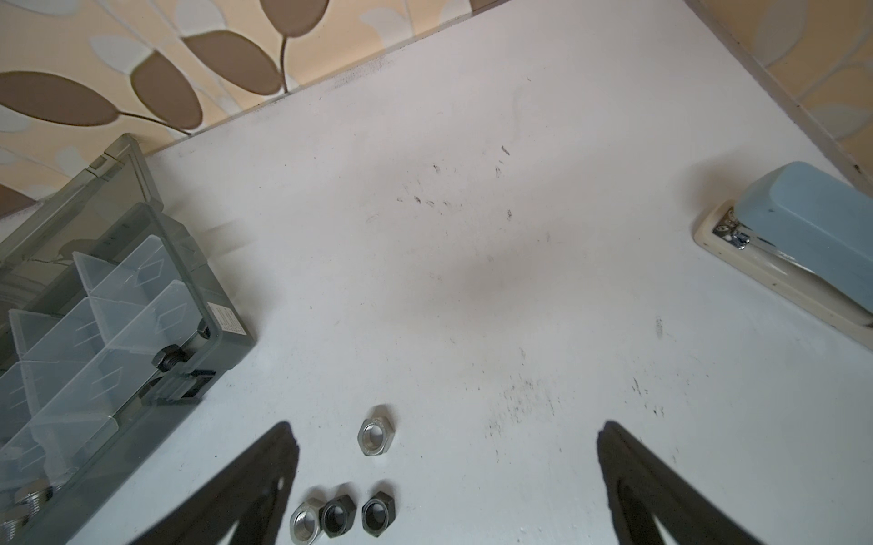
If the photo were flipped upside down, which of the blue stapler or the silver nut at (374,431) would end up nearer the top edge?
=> the silver nut
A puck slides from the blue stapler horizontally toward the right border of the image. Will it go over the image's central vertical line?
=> no
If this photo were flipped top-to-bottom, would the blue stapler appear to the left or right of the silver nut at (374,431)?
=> right
